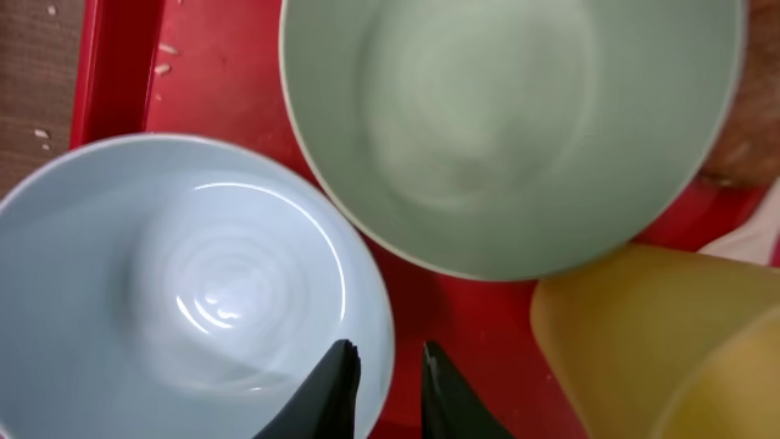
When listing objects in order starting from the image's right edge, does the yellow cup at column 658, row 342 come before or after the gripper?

before

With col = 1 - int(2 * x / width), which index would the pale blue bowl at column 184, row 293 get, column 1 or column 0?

column 1

